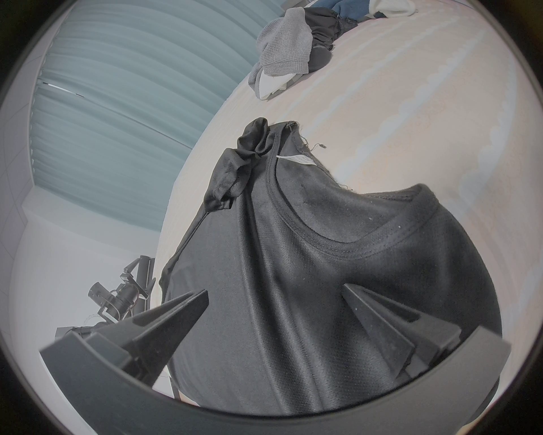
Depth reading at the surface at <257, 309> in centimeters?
Around 11.3 cm.
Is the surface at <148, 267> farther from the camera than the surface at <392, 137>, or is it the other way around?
Looks like the surface at <148, 267>.
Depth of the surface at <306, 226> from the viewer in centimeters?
Roughly 11.5 cm from the viewpoint.
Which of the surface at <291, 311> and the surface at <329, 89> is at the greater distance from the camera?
The surface at <329, 89>, I'd say.
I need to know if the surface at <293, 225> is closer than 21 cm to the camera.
yes
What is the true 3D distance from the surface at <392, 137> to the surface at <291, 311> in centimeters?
Straight line: 15.2 cm.
